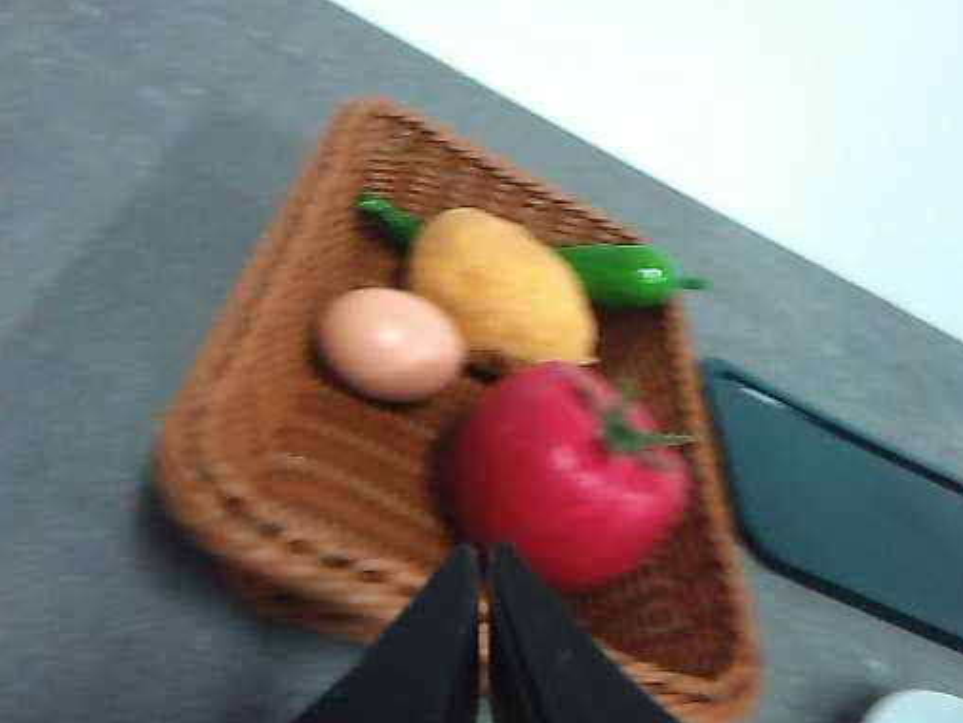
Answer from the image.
To grab the green pepper at 619,274, should the gripper head left or right in the camera's view?
right
Suppose a robot drags the basket at 290,474 a little to the right. Relative to the image, is that away from the centre or toward the centre?
toward the centre
Which is horizontally closer to the image's left edge, the brown egg at 387,341 or the green pepper at 619,274?
the brown egg
